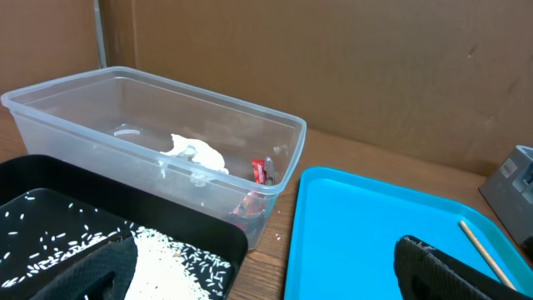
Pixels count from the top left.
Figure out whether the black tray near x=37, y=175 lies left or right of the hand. left
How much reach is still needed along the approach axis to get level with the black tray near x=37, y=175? about 186 mm
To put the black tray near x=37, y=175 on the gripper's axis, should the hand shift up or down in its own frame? down
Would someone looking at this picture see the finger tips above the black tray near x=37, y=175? no
